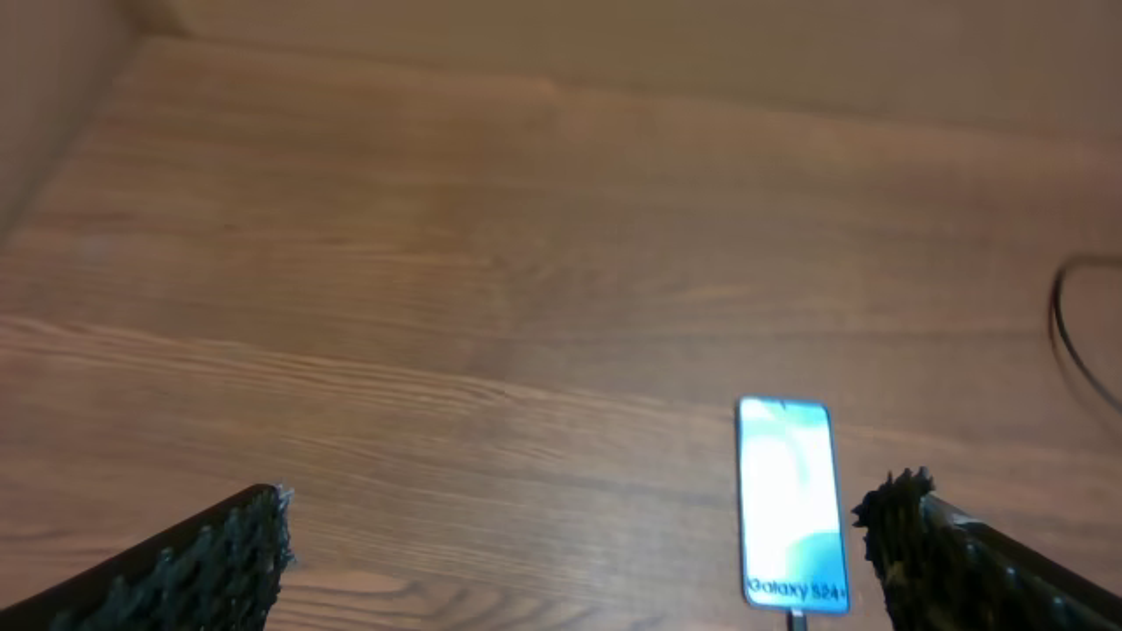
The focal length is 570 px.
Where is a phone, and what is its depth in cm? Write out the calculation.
Location: (793, 542)
Opposite edges: (740, 507), (836, 503)
Apparent size = √((836 − 740)² + (507 − 503)²) = 96 px
Real size ≈ 7.7 cm
Depth = focal length × real size ÷ apparent size = 570 × 7.7 ÷ 96 = 45.7 cm
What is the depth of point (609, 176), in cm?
59.3
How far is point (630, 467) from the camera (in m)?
0.46
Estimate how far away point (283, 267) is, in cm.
53.4
